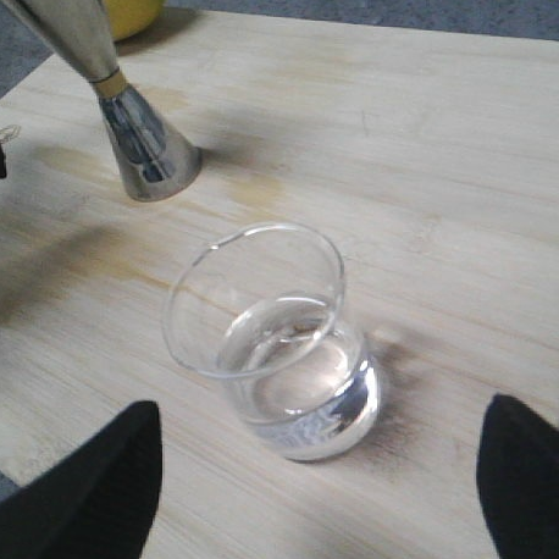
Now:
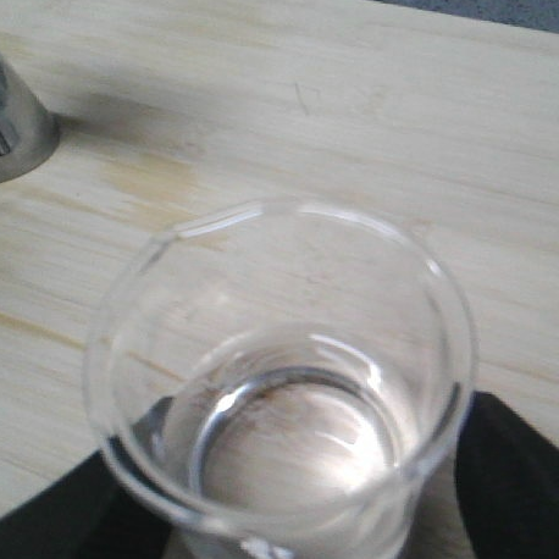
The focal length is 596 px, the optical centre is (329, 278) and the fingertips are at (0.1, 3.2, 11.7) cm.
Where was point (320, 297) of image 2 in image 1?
[352, 269]
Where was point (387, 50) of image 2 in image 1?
[438, 75]
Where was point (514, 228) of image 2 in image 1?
[504, 219]
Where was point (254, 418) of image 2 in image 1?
[291, 342]
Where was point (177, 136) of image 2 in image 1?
[274, 159]
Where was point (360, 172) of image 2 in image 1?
[397, 180]
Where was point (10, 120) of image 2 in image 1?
[168, 158]
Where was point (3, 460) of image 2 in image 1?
[155, 362]
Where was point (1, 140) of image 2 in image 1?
[164, 172]
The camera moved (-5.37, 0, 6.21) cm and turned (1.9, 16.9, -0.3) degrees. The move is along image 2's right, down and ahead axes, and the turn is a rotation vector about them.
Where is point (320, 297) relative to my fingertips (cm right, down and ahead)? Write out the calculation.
Match in image 1: (352, 269)
Lens distortion: small
Without the rotation = (352, 269) rotated by (-1.9, -16.9, 0.3) degrees = (173, 289)
Disparity in x = 173 − 320 = -147 px
Pixels from centre = 173 − 329 = -156 px
Depth = (focal length × move right − pixels from centre × move ahead) / disparity = (596 × (-5.37) − (-156) × 6.21) / (-147) = (-3200.52 − (-968.76)) / (-147) = -2231.76 / (-147) = 15.2 cm
Right of the camera = (x − centre x) × depth / focal length = (320 − 329) × 15.2 / 596 = -0.2 cm
Down from the camera = (y − centre y) × depth / focal length = (297 − 278) × 15.2 / 596 = 0.5 cm
Offset = (right, down, depth) − fingertips = (-0.2, 0.5, 15.2) − (0.1, 3.2, 11.7) = (-0.3, -2.7, 3.5) cm
Between the fingers? no
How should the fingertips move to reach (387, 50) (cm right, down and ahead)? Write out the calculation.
Match in image 1: (438, 75)
Lens distortion: small
Without the rotation = (438, 75) rotated by (-1.9, -16.9, 0.3) degrees = (261, 99)
Disparity in x = 261 − 387 = -126 px
Pixels from centre = 261 − 329 = -68 px
Depth = (focal length × move right − pixels from centre × move ahead) / disparity = (596 × (-5.37) − (-68) × 6.21) / (-126) = (-3200.52 − (-422.28)) / (-126) = -2778.24 / (-126) = 22.0 cm
Right of the camera = (x − centre x) × depth / focal length = (387 − 329) × 22.0 / 596 = 2.1 cm
Down from the camera = (y − centre y) × depth / focal length = (50 − 278) × 22.0 / 596 = -8.4 cm
Offset = (right, down, depth) − fingertips = (2.1, -8.4, 22.0) − (0.1, 3.2, 11.7) = (2.0, -11.6, 10.3) cm
Between the fingers? no
